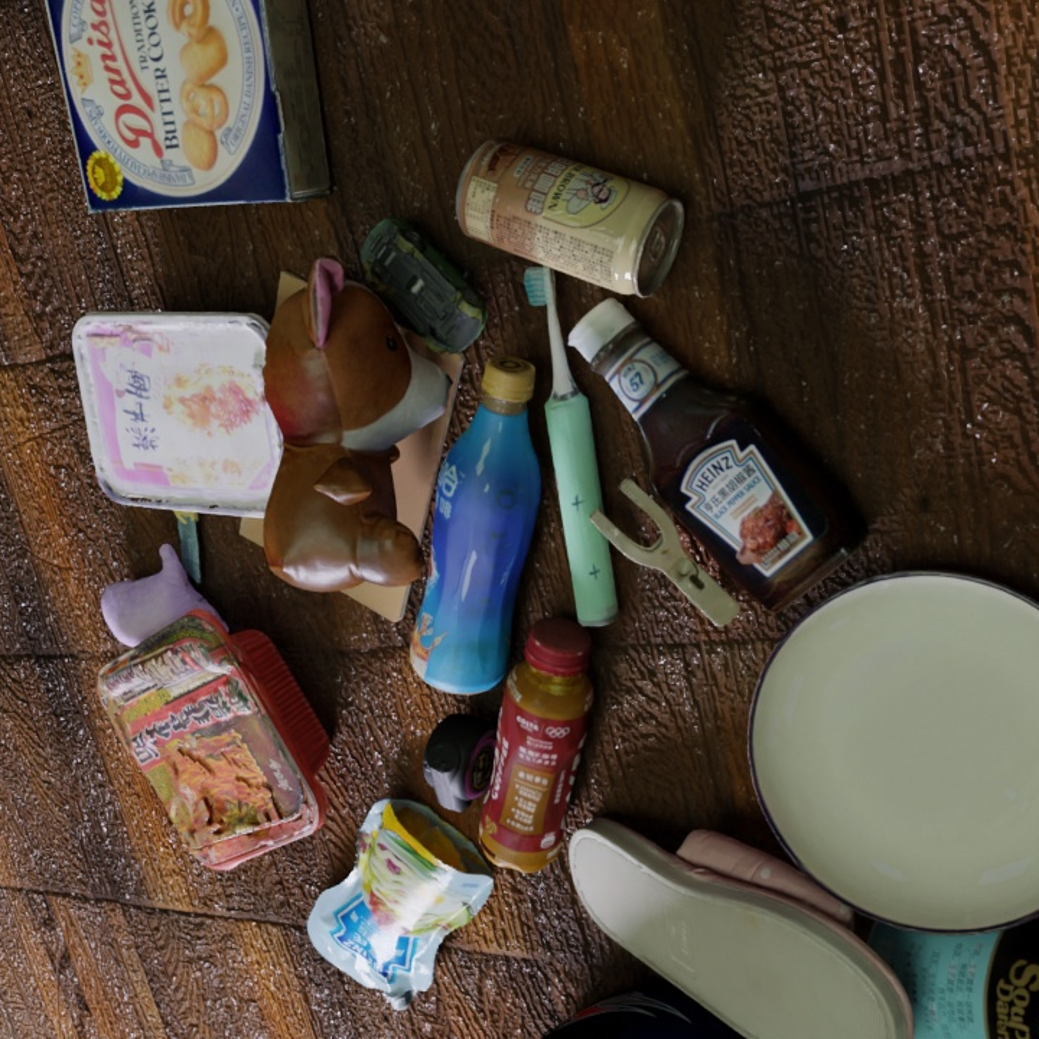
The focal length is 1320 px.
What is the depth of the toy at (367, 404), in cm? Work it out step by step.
Opposite edges: (331, 257), (331, 593)
Actual span ~ 20.4 cm
Span in pixels = 593 - 257 = 336 px
Depth = focal length * actual span / span in pixels = 1320 * 20.4 / 336 = 80.1 cm
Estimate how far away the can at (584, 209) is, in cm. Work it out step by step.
Opposite edges: (458, 180), (676, 253)
Actual span ~ 12.6 cm
Span in pixels = sqrt((676 - 458)**2 + (253 - 180)**2) = 230 px
Depth = focal length * actual span / span in pixels = 1320 * 12.6 / 230 = 72.3 cm
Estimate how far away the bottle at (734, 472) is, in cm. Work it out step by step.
Opposite edges: (580, 318), (827, 573)
Actual span ~ 19.8 cm
Span in pixels = sqrt((827 - 580)**2 + (573 - 318)**2) = 355 px
Depth = focal length * actual span / span in pixels = 1320 * 19.8 / 355 = 73.6 cm
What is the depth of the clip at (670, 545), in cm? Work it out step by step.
Opposite edges: (600, 511), (723, 627)
Actual span ~ 10.0 cm
Span in pixels = sqrt((723 - 600)**2 + (627 - 511)**2) = 169 px
Depth = focal length * actual span / span in pixels = 1320 * 10.0 / 169 = 78.1 cm
